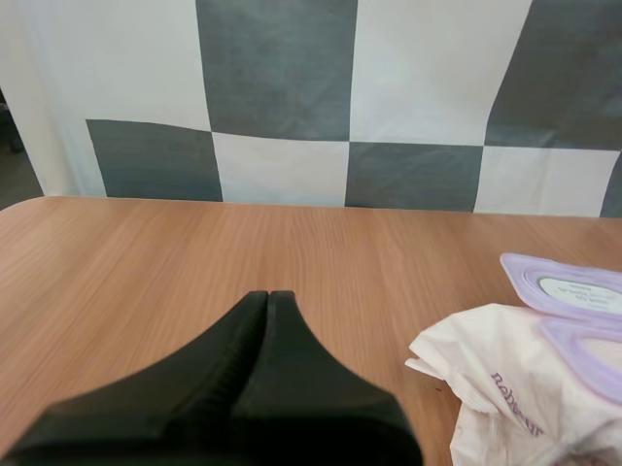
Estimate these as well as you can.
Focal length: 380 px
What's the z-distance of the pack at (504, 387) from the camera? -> Roughly 178 mm from the viewpoint.
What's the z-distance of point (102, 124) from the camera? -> Roughly 428 mm from the viewpoint.
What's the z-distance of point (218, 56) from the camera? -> Roughly 381 mm from the viewpoint.
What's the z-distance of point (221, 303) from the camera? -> Roughly 312 mm from the viewpoint.
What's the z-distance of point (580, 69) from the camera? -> Roughly 371 mm from the viewpoint.
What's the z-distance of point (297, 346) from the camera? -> Roughly 88 mm from the viewpoint.
